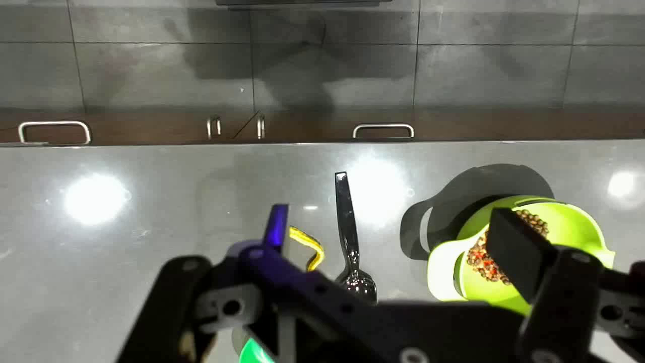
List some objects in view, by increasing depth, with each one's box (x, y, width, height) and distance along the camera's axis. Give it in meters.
1. green plastic bowl: [427, 196, 188, 119], 0.521 m
2. black plastic spoon: [335, 172, 42, 130], 0.543 m

